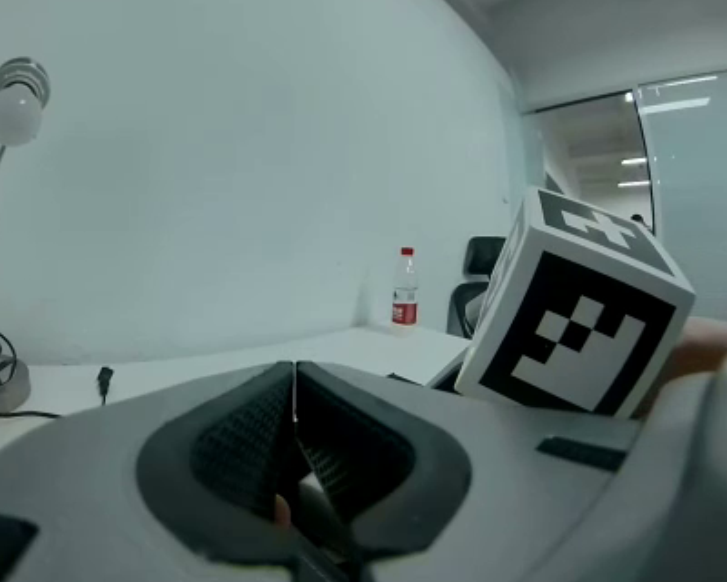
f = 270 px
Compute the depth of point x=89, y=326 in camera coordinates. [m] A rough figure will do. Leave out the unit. 0.33
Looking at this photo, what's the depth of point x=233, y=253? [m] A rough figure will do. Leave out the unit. 0.51
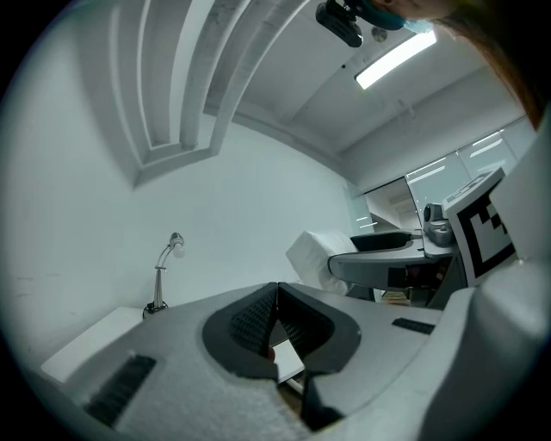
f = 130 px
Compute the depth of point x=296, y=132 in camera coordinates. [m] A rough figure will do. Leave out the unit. 2.06
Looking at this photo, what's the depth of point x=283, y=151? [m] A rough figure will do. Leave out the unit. 1.46
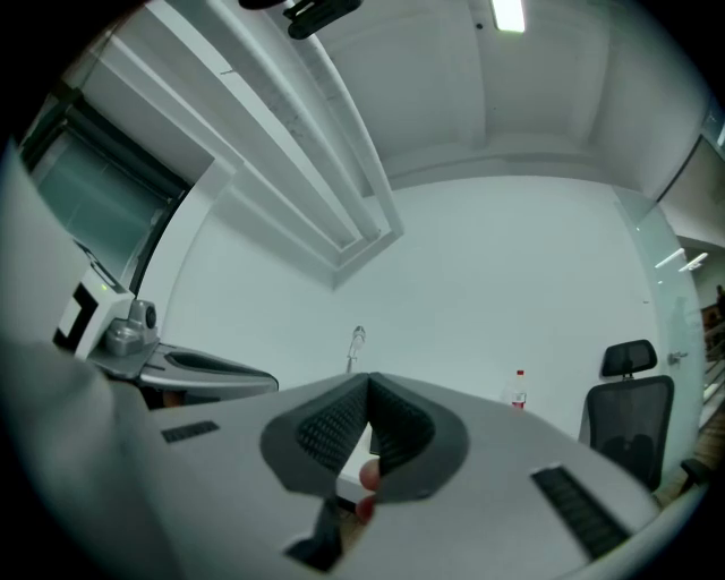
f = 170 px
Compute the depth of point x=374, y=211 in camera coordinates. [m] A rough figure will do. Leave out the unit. 1.44
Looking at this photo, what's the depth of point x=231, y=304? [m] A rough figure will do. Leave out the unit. 0.62
